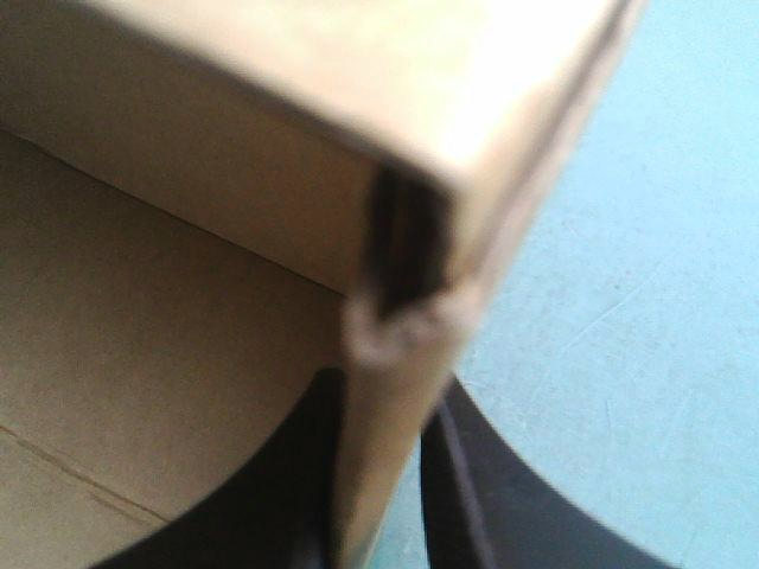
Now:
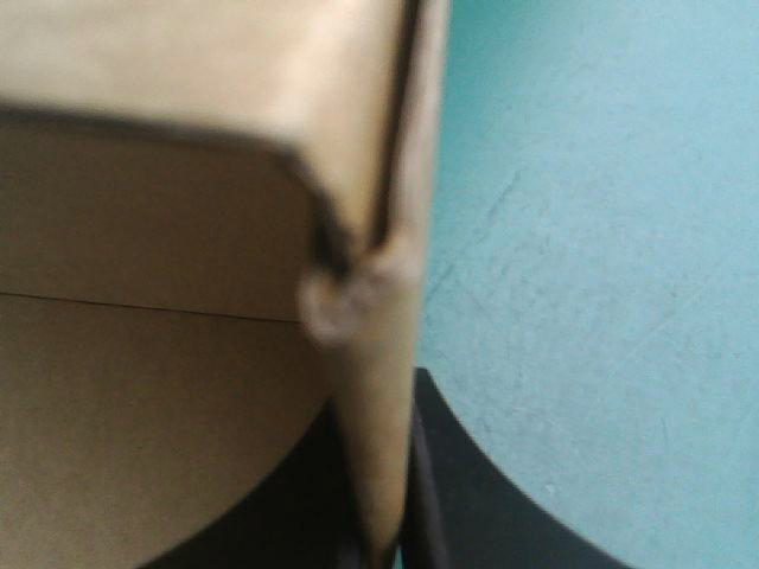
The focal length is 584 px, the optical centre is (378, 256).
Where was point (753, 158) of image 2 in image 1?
[690, 174]
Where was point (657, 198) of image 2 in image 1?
[605, 201]
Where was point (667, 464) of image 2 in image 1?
[608, 441]
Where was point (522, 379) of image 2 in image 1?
[475, 356]
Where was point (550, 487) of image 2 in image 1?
hidden
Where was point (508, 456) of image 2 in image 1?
hidden
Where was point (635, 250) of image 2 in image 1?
[583, 245]
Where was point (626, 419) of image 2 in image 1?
[571, 397]
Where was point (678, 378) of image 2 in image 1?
[620, 363]
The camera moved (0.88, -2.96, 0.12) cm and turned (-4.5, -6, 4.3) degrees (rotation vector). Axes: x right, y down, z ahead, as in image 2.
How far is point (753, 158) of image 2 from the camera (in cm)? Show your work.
Match in image 1: (690, 174)
Lens distortion: small
With the camera's turn undone = (690, 174) rotated by (4.5, 6, -4.3) degrees = (770, 92)
Parallax in y = 92 - 158 = -66 px
Pixels from centre = 92 - 256 = -164 px
Depth = (focal length * move down - pixels from centre * move ahead) / parallax = (584 * (-2.96) - (-164) * 0.12) / (-66) = (-1728.64 - (-19.68)) / (-66) = -1708.96 / (-66) = 25.9 cm
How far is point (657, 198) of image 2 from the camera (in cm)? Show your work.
Match in image 1: (605, 201)
Lens distortion: small
With the camera's turn undone = (605, 201) rotated by (4.5, 6, -4.3) degrees = (675, 130)
Parallax in y = 130 - 198 = -68 px
Pixels from centre = 130 - 256 = -126 px
Depth = (focal length * move down - pixels from centre * move ahead) / parallax = (584 * (-2.96) - (-126) * 0.12) / (-68) = (-1728.64 - (-15.12)) / (-68) = -1713.52 / (-68) = 25.2 cm
